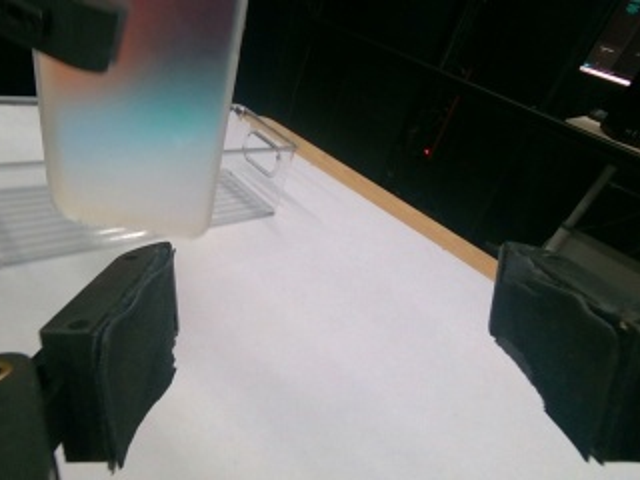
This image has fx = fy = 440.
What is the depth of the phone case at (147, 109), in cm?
16.4
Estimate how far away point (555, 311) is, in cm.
7.4
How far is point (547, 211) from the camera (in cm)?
162.2
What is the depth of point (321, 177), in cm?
54.1
